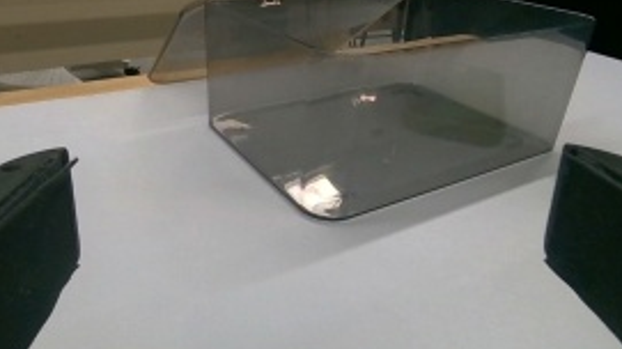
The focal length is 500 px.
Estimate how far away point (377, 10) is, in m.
0.445
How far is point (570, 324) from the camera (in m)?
0.214
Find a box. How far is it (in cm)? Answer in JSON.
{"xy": [391, 86], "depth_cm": 25.5}
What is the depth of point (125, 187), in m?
0.305
